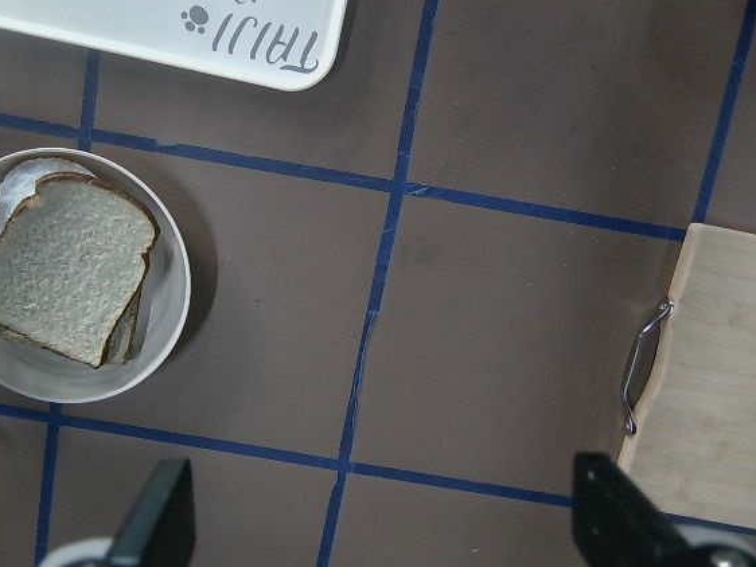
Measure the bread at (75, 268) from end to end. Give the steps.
Real size ≈ 13.3 cm
Edges: (39, 344), (114, 189)
Size in pixels = √((114 − 39)² + (344 − 189)²) = 172 px
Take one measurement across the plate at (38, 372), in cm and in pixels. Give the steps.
Real size ≈ 19.9 cm
Edges: (37, 149), (88, 401)
Size in pixels = √((88 − 37)² + (401 − 149)²) = 257 px
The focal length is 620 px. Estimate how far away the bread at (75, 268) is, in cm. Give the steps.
Depth = focal length × real size / size in pixels = 620 × 13.3 / 172 = 47.9 cm
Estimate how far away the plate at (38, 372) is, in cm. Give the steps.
Depth = focal length × real size / size in pixels = 620 × 19.9 / 257 = 48.0 cm
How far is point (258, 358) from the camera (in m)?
0.509
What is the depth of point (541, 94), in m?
0.472
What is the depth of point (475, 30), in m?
0.464
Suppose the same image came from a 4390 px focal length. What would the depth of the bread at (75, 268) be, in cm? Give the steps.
Depth = focal length × real size / size in pixels = 4390 × 13.3 / 172 = 339.5 cm
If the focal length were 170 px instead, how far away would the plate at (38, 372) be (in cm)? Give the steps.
Depth = focal length × real size / size in pixels = 170 × 19.9 / 257 = 13.2 cm
